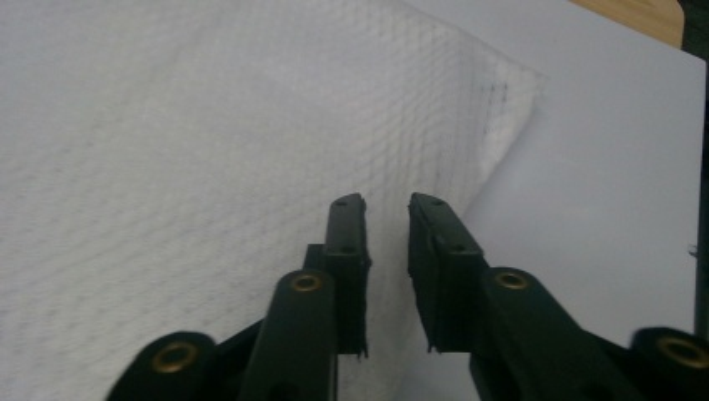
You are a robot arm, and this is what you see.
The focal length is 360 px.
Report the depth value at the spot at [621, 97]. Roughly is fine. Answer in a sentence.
The camera is 19 centimetres from the spot at [621, 97].
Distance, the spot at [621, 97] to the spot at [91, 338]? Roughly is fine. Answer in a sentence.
It comes to 25 centimetres.
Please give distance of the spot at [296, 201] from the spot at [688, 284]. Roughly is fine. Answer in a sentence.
My estimate is 16 centimetres.
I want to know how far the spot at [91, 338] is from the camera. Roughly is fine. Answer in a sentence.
Its depth is about 11 centimetres.
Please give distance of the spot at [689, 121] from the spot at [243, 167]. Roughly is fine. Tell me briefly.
Around 22 centimetres.
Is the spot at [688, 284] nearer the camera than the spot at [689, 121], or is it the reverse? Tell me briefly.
Closer: the spot at [688, 284]
